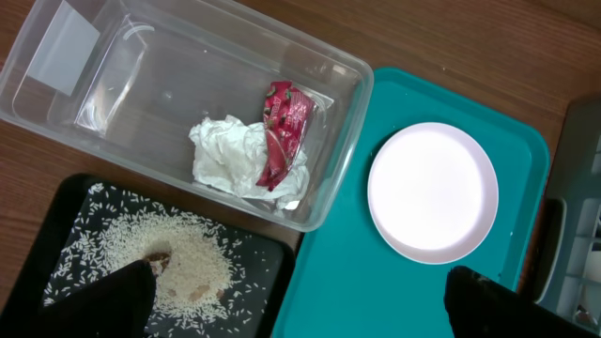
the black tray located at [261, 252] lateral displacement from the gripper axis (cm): 5.0 left
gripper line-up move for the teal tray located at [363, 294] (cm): 8.2 right; 24.9 down
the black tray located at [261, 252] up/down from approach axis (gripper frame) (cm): 18.9 down
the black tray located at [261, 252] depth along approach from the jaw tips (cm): 22.8
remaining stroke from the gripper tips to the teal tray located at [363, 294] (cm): 21.5
